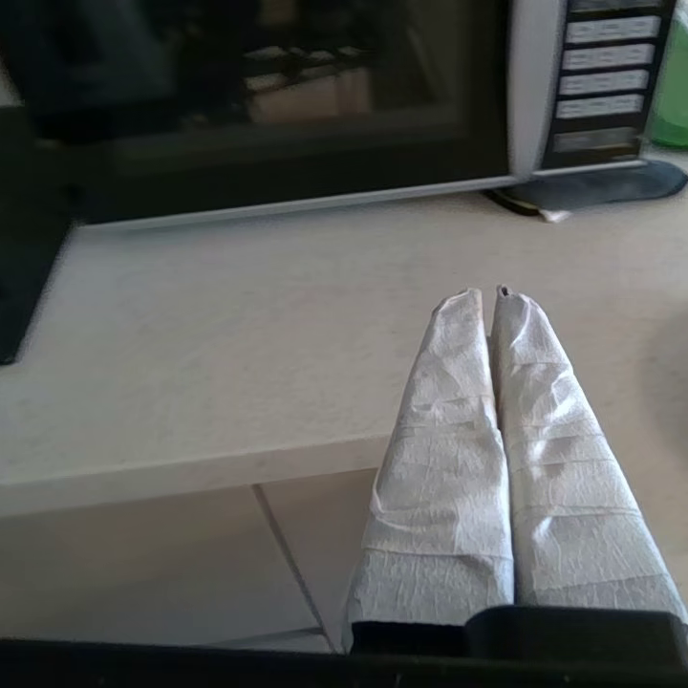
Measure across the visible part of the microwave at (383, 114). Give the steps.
Physical span: about 48.0 cm
Opposite edges: (26, 114), (648, 114)
Span in the image = 648 - 26 = 622 px
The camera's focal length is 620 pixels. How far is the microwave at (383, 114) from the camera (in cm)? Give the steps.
Distance from the camera = focal length * physical span / span in the image = 620 * 48.0 / 622 = 47.8 cm
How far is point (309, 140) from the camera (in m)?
0.48
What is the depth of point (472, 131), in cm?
49.5
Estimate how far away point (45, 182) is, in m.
0.62
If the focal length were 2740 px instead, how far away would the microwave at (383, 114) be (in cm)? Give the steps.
Distance from the camera = focal length * physical span / span in the image = 2740 * 48.0 / 622 = 211.4 cm
